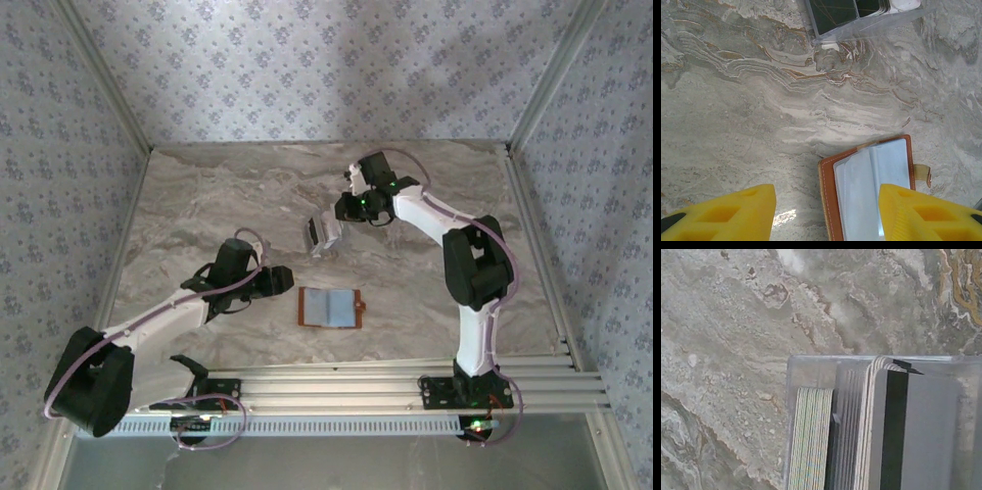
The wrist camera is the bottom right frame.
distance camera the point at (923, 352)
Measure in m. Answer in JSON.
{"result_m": 0.181}
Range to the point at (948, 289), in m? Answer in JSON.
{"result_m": 0.176}
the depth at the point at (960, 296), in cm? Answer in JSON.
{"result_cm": 17.2}
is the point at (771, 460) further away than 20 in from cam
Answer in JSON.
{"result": false}
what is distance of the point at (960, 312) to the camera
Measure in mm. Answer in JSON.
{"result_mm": 171}
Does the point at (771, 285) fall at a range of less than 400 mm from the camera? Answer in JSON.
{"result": true}
